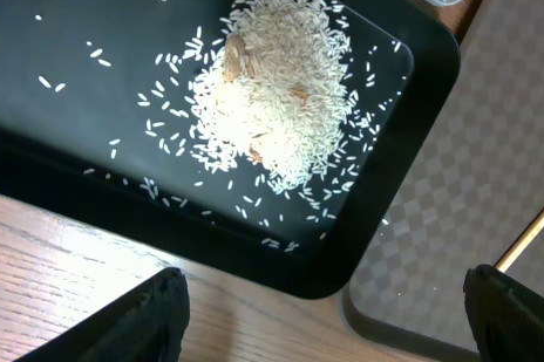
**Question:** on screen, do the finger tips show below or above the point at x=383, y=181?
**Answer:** Below

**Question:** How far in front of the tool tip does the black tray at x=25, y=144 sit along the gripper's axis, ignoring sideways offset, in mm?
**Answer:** 122 mm

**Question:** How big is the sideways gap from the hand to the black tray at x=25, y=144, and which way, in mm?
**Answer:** Left by 169 mm

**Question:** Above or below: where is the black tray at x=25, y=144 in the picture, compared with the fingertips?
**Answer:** Above

